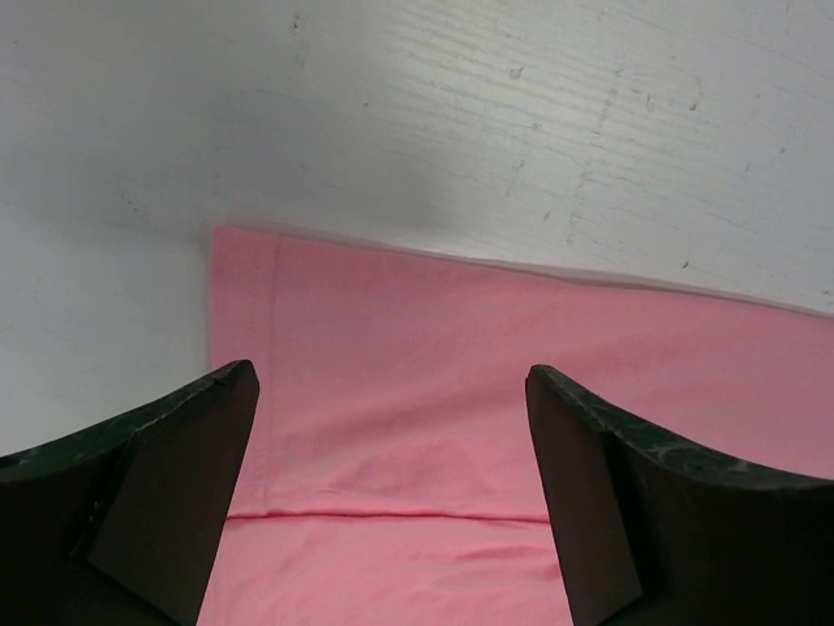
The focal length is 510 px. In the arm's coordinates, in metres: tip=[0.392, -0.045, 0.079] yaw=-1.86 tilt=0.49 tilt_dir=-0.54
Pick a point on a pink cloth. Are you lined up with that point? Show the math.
Pink cloth: pixel (388, 502)
Where the gripper would land: (375, 299)
Offset right in the picture ≈ 0.004 m
Offset up in the picture ≈ -0.112 m
Picture right, in the arm's axes = (cos(yaw), sin(yaw)) = (cos(-1.86), sin(-1.86)) = (-0.285, -0.958)
Picture up, in the arm's axes = (-sin(yaw), cos(yaw)) = (0.958, -0.285)
Move = offset right × picture right + offset up × picture up = 0.004 × (-0.285, -0.958) + (-0.112) × (0.958, -0.285) = (-0.108, 0.028) m
New position = tip + move = (0.392, -0.045) + (-0.108, 0.028) = (0.284, -0.017) m
Distance to move = √((-0.108)² + 0.028²) = 0.112 m
Lined up (within 0.02 m)? 0.112 ≥ 0.02, so no
